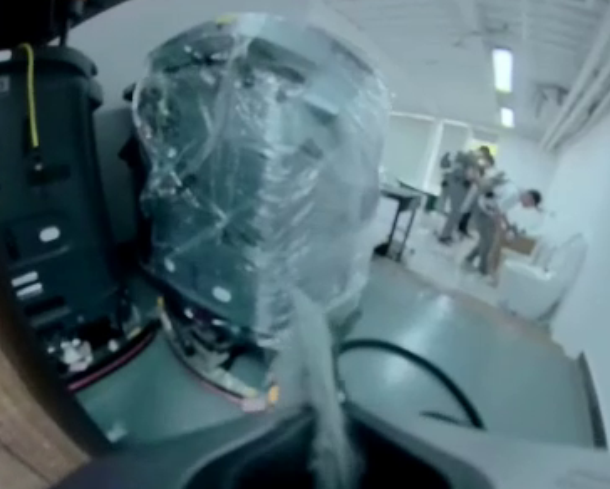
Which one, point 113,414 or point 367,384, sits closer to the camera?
point 113,414

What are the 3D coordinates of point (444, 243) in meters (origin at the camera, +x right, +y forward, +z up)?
(2.173, 3.607, 0.057)

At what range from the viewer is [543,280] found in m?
1.743

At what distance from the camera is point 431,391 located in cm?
81.1

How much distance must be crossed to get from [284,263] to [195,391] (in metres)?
0.564

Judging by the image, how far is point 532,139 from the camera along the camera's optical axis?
378.9 cm

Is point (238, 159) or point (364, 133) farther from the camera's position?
point (364, 133)

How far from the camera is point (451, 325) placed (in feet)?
4.027

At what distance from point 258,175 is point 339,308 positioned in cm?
54.8

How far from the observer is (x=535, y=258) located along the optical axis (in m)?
2.243

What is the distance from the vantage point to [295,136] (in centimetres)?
48.3

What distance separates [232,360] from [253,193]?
65.4cm

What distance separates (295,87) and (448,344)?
1.249 m

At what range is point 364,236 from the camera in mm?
832

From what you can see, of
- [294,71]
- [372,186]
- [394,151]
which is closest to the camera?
[294,71]

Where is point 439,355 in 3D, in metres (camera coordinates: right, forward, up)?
(0.625, 0.996, -0.507)

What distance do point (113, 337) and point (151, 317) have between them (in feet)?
0.554

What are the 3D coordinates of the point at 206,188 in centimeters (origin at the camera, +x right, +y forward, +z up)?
(-21.2, 53.5, 12.4)

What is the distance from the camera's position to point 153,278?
47.38 inches

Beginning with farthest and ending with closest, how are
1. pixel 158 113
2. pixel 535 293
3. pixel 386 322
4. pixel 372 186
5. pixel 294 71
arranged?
pixel 535 293 > pixel 386 322 > pixel 372 186 > pixel 158 113 > pixel 294 71

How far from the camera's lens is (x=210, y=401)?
2.282 feet

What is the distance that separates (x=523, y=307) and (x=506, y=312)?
175 millimetres

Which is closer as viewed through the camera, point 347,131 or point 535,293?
point 347,131
